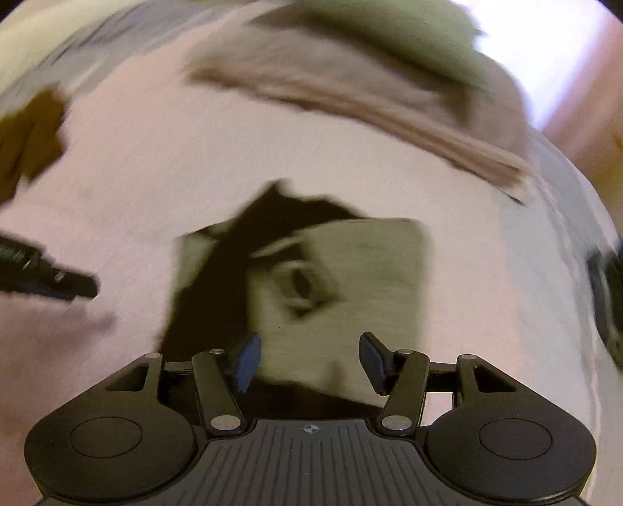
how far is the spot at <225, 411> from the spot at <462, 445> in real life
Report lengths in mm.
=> roughly 55 millimetres
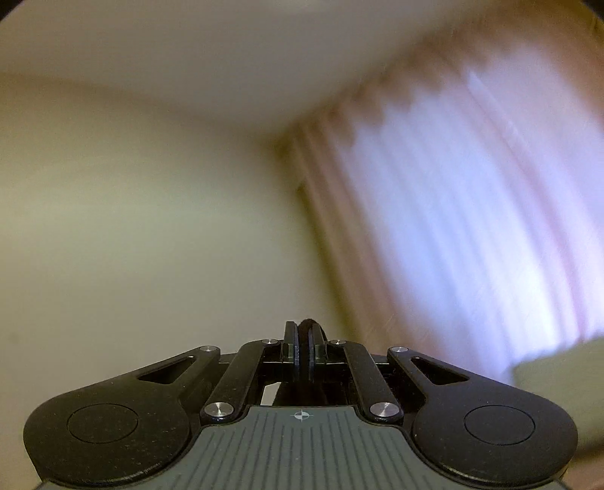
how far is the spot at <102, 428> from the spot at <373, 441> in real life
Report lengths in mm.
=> roughly 59 millimetres
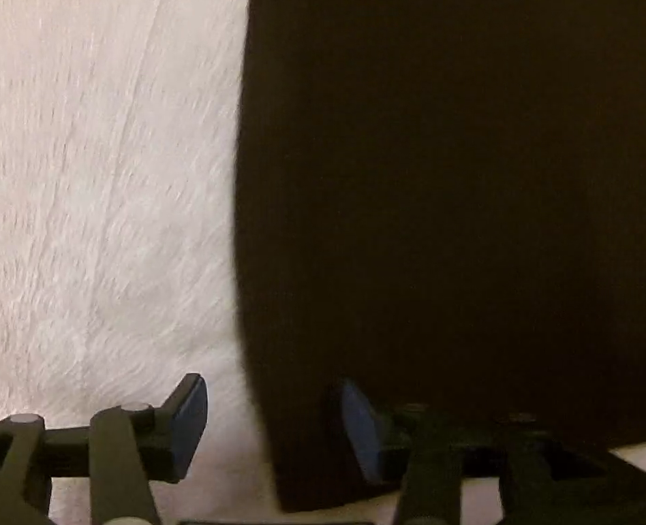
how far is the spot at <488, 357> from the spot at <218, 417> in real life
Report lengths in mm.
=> roughly 128 millimetres
